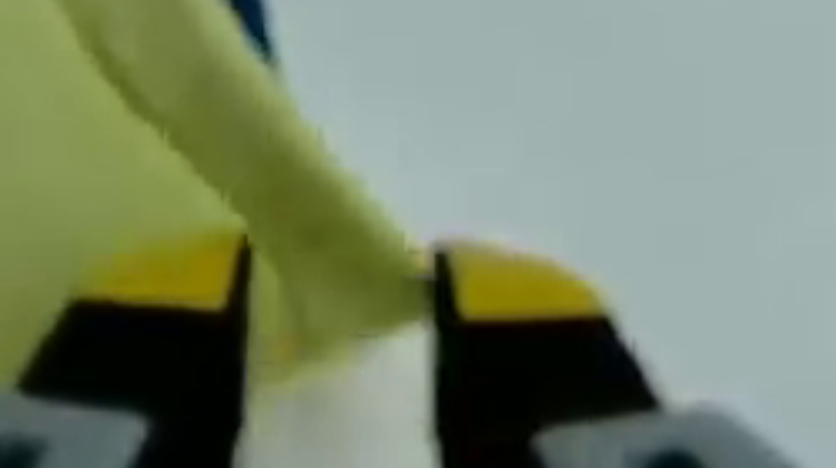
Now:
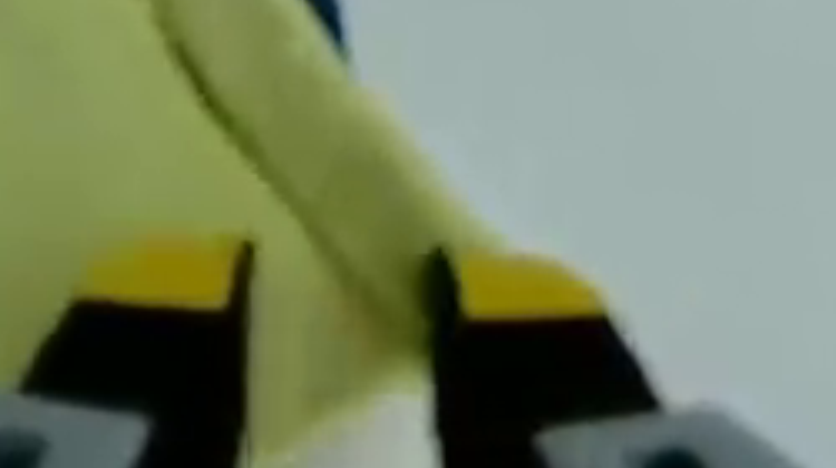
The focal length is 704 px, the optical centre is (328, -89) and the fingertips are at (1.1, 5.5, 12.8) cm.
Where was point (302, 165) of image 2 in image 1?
[225, 160]
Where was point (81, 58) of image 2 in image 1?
[8, 51]
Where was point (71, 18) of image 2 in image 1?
out of view
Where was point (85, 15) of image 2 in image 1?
[13, 18]
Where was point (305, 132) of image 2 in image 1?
[224, 129]
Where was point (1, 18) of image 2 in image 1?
out of view
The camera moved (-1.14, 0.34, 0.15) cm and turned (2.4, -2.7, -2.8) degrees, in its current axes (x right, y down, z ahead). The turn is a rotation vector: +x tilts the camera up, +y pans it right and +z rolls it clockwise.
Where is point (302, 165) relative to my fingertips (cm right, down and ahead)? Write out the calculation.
In image 1: (225, 160)
Lens distortion: too large to triangulate
Depth by eye ≈ 13.4 cm
Right of the camera ≈ -0.5 cm
Down from the camera ≈ 5.1 cm
From the fingertips = (right, down, depth) - fingertips = (-0.5, 5.1, 13.4) - (1.1, 5.5, 12.8) = (-1.6, -0.4, 0.6) cm
Between the fingers? maybe
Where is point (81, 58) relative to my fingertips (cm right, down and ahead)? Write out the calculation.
In image 1: (8, 51)
Lens distortion: too large to triangulate
Depth by eye ≈ 13.9 cm
Right of the camera ≈ -5.2 cm
Down from the camera ≈ 3.1 cm
From the fingertips = (right, down, depth) - fingertips = (-5.2, 3.1, 13.9) - (1.1, 5.5, 12.8) = (-6.3, -2.4, 1.1) cm
Between the fingers? no
